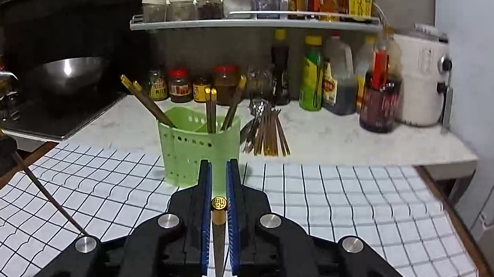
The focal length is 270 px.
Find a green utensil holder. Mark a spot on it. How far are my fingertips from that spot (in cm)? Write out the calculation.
Where the fingertips would meet: at (219, 176), depth ≈ 12.9 cm
Green utensil holder: at (186, 144), depth ≈ 44.9 cm
Ahead = object depth - fingertip depth = 44.9 - 12.9 = 32.0 cm
Right of the fingertips ≈ -5.3 cm
Down from the fingertips ≈ 3.3 cm
Distance = √(ahead² + right² + down²) = √(32.0² + (-5.3)² + 3.3²) = 32.6 cm
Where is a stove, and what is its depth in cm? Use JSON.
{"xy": [44, 117], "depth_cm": 79.8}
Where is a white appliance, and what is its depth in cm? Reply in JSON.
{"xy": [426, 64], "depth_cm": 58.7}
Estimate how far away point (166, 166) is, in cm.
49.5
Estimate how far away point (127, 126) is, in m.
0.763
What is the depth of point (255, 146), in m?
0.628
